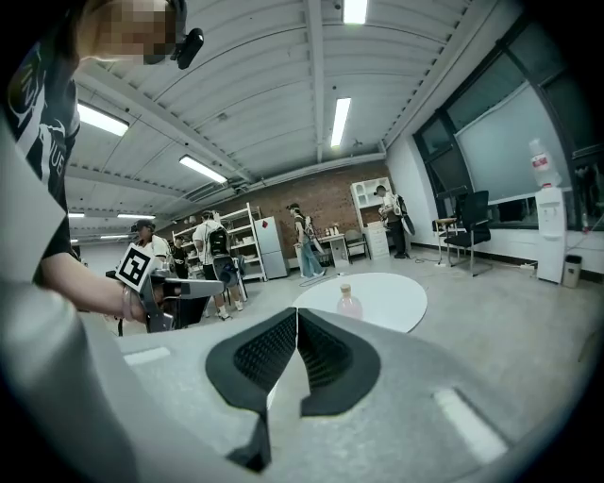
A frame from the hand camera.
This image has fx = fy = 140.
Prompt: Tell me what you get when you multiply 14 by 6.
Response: Multiplying 14 by 6 gives 84.

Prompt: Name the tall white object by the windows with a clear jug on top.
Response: A water dispenser

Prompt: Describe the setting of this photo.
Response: A large indoor workshop or lab room

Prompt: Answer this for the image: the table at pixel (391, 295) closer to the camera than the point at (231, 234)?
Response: yes

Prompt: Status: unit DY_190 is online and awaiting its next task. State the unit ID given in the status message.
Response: DY_190

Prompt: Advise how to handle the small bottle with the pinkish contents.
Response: Grip it gently around the body and keep it upright so it doesn't tip or spill.

